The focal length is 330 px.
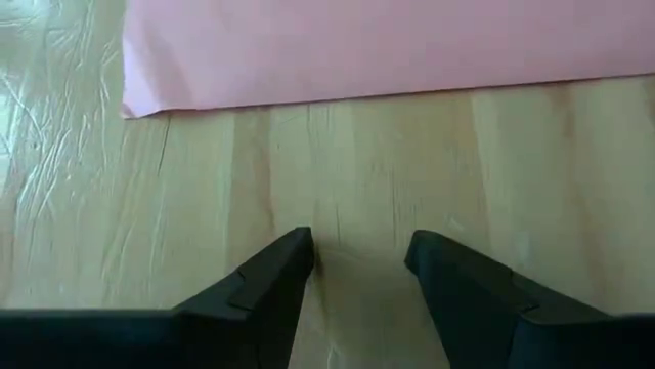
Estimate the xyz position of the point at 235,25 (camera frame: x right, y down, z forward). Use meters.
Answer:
(-0.033, -0.057, 0.115)

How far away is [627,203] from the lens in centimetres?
9.2

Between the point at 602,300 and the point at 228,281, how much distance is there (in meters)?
0.10

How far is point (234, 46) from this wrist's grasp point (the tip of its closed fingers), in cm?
8.0

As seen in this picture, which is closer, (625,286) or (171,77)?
(625,286)

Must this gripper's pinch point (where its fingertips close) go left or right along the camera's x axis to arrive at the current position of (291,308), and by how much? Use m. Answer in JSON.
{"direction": "left", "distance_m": 0.020}

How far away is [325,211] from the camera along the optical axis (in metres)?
0.10

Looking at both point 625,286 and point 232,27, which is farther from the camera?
point 232,27

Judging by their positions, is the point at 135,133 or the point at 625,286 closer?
the point at 625,286

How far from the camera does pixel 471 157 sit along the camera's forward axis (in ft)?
0.32

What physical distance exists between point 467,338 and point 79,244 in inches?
4.44

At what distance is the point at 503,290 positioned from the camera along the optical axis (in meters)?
0.07

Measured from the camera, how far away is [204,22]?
11.7cm

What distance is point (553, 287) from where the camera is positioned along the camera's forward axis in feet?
0.30

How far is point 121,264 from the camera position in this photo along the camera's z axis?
9.8 cm

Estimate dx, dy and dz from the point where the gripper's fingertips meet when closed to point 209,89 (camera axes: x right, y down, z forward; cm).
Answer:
(-5.0, -5.2, 0.0)

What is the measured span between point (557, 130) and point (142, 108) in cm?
13.2

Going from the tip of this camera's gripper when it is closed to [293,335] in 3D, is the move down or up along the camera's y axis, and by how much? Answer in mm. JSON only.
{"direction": "down", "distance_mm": 20}

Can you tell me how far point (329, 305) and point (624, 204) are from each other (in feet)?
0.29

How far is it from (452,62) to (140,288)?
0.12 meters

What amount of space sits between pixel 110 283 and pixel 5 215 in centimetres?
4.5

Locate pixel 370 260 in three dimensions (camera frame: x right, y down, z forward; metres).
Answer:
(0.012, 0.021, 0.095)

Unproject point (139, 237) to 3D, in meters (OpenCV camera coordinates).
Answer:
(-0.058, 0.015, 0.100)

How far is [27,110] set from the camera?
115 mm

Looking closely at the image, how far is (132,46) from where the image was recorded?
117 mm
